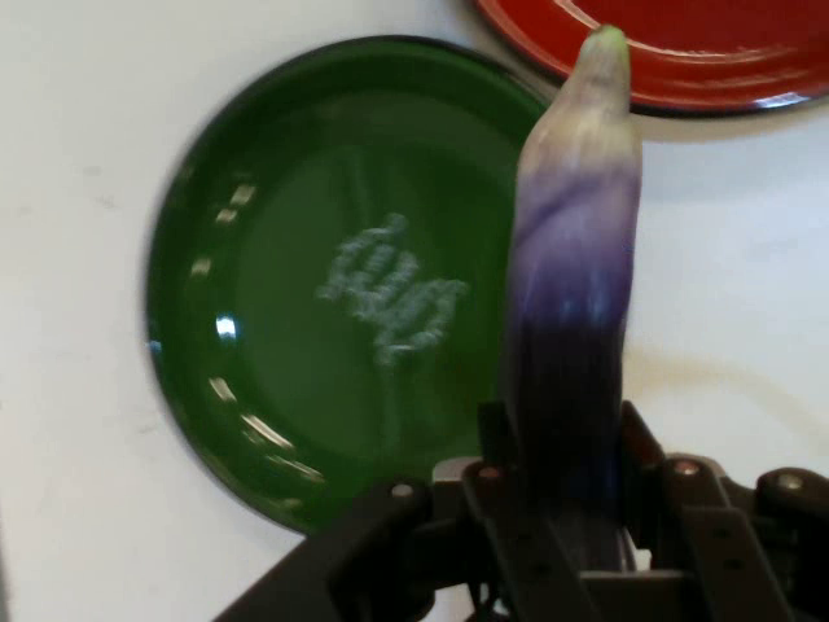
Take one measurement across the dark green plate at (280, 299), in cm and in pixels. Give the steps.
Physical size ≈ 22.2 cm
Edge pixels: (286, 527), (372, 38)
Apparent size = √((372 - 286)² + (527 - 38)²) = 497 px
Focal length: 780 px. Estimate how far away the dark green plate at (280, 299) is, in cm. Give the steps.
Distance = focal length · physical size / apparent size = 780 · 22.2 / 497 = 34.8 cm
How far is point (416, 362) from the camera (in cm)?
36.8
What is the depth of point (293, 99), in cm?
36.7
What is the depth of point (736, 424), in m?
0.34
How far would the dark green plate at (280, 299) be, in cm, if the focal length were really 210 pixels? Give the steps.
Distance = focal length · physical size / apparent size = 210 · 22.2 / 497 = 9.4 cm
